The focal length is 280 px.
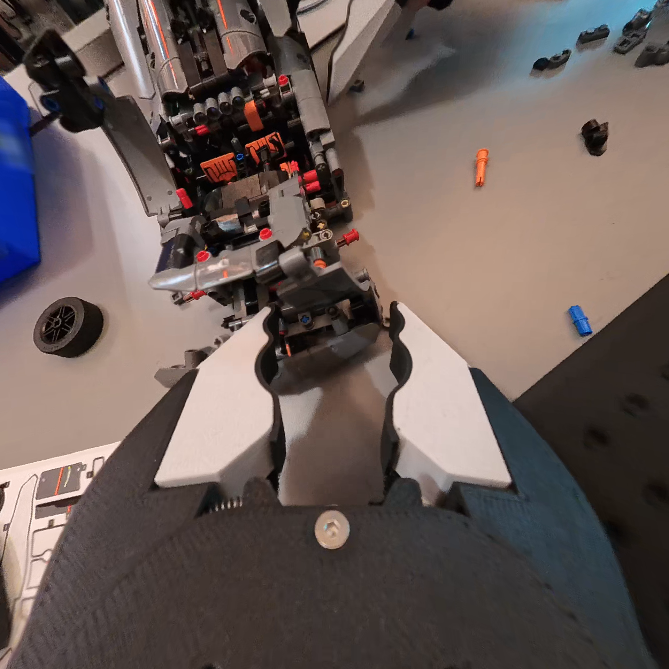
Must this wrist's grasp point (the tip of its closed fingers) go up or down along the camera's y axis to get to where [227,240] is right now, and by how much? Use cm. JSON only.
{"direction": "up", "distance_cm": 3.8}

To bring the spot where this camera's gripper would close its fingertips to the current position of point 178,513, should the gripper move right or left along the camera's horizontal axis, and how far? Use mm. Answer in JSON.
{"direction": "left", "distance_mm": 31}

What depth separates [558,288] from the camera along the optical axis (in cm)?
15.2

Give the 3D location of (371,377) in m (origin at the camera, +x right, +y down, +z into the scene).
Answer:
(0.021, 0.024, 0.157)

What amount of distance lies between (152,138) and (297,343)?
137mm

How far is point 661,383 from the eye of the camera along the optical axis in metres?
0.113

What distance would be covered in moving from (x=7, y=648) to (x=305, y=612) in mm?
238

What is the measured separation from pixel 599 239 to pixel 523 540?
0.585 feet

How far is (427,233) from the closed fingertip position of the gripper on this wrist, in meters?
0.081

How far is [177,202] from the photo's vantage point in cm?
16.4

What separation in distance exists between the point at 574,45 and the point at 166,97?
0.926 feet

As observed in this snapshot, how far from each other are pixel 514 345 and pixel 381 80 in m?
0.237

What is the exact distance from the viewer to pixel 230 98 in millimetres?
165

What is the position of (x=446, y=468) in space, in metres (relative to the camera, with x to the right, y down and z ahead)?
(0.025, 0.030, 0.062)

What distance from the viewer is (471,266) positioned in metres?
0.166

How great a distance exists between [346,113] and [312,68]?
5.1 cm

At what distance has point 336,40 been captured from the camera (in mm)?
259

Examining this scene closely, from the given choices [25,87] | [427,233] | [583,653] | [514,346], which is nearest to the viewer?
[583,653]

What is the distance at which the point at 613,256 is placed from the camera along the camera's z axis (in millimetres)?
152

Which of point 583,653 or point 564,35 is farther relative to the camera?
point 564,35

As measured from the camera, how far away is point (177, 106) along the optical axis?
17.0cm

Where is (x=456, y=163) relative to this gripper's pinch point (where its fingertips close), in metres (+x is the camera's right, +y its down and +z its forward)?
(0.083, -0.101, 0.039)

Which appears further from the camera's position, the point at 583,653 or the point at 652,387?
the point at 652,387

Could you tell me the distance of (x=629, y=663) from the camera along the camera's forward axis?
0.039 metres

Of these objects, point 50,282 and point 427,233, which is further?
point 50,282

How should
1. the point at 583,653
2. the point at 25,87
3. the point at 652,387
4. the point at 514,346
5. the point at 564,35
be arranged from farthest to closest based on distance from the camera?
the point at 25,87 > the point at 564,35 > the point at 514,346 > the point at 652,387 > the point at 583,653

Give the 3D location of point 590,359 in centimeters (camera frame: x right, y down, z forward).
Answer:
(11.6, 1.1, 12.7)
